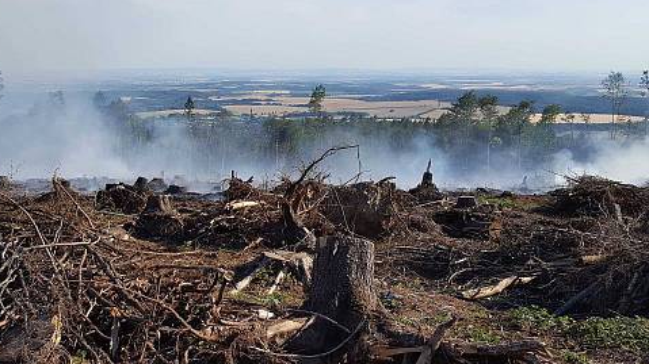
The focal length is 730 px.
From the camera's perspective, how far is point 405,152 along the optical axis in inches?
1891

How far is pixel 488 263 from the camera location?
35.2 feet

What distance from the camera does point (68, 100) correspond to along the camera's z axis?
64.0m

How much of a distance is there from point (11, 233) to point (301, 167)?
582 centimetres

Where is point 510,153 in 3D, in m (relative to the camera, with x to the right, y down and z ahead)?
(11.62, -1.84, 47.98)

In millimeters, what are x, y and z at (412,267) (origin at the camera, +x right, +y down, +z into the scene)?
(1258, 1234, 10942)

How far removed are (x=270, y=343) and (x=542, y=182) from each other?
35.8 meters

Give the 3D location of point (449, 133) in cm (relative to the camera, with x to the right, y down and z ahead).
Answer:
(827, -330, 5038)

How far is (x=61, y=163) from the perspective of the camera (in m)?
42.8

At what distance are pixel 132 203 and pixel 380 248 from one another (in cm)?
545

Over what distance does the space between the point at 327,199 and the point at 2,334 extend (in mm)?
7513

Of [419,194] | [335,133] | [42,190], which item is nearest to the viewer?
[419,194]

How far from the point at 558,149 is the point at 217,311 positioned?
4496 cm

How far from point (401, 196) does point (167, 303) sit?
789 cm

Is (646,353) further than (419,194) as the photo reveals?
No

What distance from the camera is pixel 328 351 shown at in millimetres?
4895

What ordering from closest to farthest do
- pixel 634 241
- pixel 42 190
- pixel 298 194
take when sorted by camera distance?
pixel 634 241
pixel 298 194
pixel 42 190

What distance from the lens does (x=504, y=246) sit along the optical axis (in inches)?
437

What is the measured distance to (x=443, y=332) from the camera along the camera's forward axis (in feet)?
14.2

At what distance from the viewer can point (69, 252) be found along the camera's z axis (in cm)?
657

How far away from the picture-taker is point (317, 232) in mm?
11525

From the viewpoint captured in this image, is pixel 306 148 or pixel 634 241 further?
pixel 306 148

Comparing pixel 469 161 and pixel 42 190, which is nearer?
pixel 42 190
